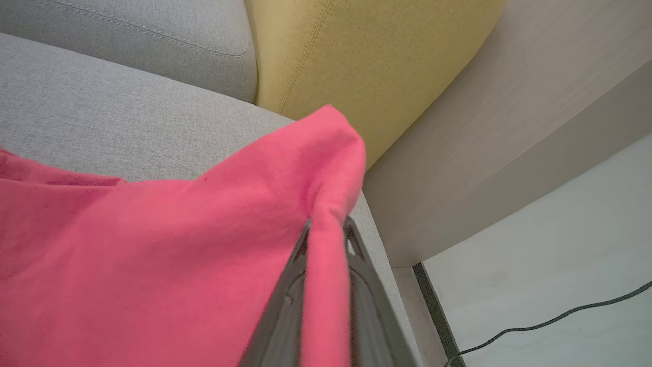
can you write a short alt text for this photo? a gripper holds up a piece of pinkish-red fabric over a sofa.
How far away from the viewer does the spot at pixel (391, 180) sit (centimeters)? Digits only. 56.7
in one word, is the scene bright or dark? bright
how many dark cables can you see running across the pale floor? there's just one cable on the floor.
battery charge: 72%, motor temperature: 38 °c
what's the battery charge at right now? the battery charge is at 72%.
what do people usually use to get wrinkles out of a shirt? an iron or a steamer
